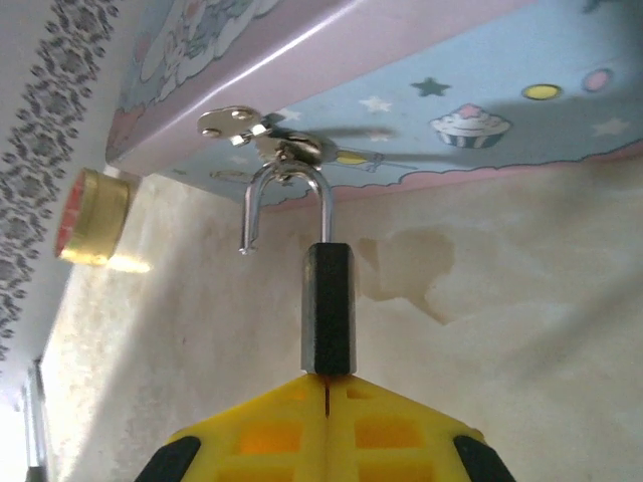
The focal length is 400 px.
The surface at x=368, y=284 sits 140 mm from the camera.
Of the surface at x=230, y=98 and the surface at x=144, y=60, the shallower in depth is the surface at x=230, y=98.
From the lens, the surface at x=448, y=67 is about 69 mm away.
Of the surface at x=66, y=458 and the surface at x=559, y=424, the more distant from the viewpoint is the surface at x=66, y=458.
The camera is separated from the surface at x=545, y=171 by 104 mm.
